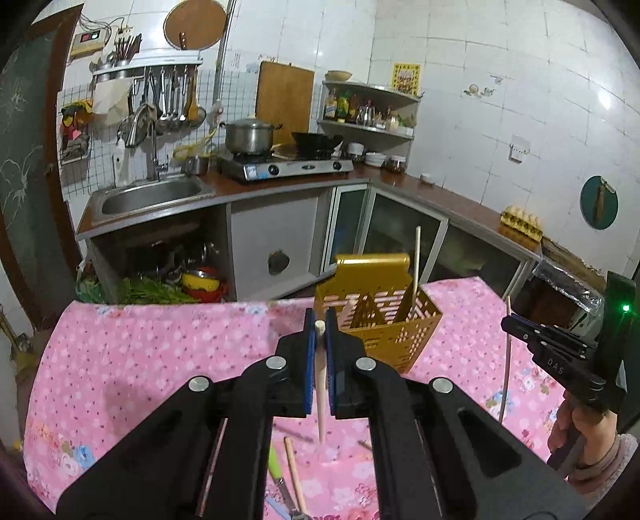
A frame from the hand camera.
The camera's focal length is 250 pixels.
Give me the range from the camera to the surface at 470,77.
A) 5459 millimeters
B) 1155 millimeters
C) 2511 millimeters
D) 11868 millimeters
B)

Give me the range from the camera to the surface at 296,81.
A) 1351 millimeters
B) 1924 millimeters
A)

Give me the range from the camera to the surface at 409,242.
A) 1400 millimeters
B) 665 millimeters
A)

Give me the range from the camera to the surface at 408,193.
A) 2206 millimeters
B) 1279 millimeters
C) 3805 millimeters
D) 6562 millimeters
B)

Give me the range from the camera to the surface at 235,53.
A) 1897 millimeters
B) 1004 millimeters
B)

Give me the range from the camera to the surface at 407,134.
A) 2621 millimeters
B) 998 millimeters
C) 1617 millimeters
C)

